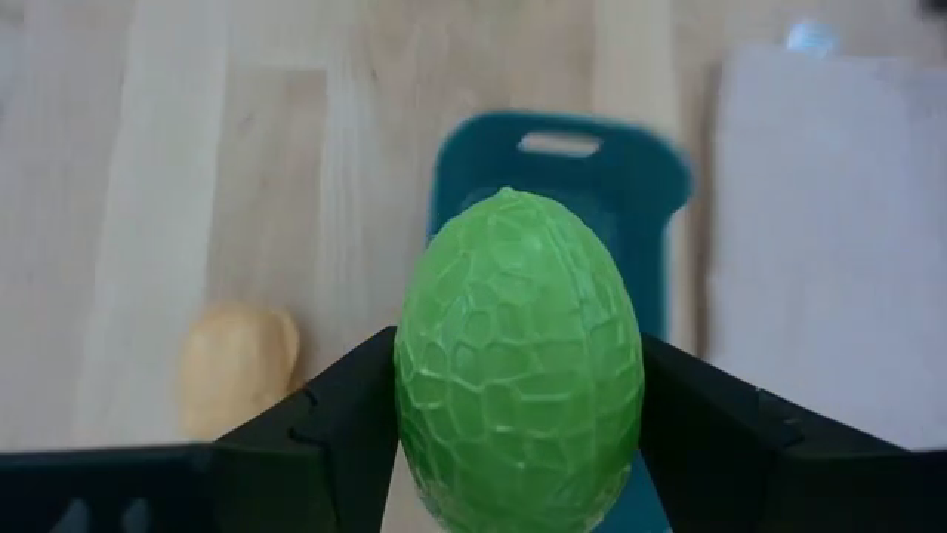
Q: The gripper needs to line up with the container @ column 650, row 169; what side-to-side move does that take (mm)? Reply in plain English.
A: The lateral shift required before the jaws line up with the container @ column 650, row 169 is 63 mm right.
